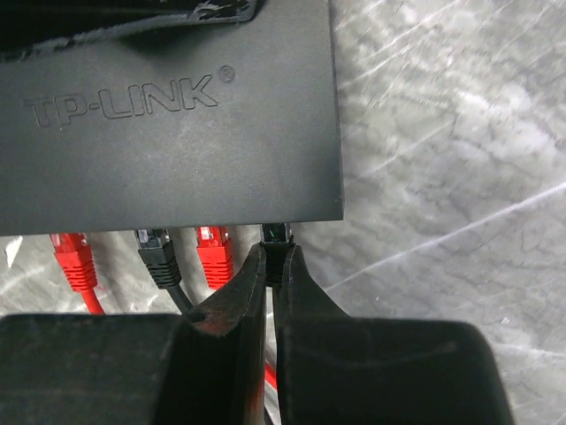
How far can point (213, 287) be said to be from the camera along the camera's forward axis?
0.519ft

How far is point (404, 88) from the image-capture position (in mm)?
131

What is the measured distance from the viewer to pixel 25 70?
0.123 m

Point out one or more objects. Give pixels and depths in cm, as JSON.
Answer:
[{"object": "switch", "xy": [178, 151], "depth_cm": 12.7}, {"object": "spare black plug", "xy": [157, 252], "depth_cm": 15.0}]

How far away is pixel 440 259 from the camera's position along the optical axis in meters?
0.149

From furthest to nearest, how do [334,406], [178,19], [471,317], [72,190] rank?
1. [471,317]
2. [72,190]
3. [178,19]
4. [334,406]

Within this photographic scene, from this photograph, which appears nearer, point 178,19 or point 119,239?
point 178,19

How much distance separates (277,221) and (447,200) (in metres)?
0.070

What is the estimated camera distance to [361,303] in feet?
0.532

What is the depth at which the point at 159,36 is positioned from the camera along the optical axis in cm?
11.7

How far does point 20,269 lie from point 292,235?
158 mm

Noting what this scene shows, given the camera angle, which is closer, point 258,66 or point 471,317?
point 258,66

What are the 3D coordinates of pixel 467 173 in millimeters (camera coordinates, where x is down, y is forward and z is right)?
(-14, 137, 70)

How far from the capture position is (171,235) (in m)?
0.168

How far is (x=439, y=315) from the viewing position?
15.7 cm

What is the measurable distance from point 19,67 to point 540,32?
0.183 m

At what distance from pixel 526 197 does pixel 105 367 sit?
6.02 inches

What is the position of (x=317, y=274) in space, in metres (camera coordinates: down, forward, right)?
(0.029, 0.161, 0.013)
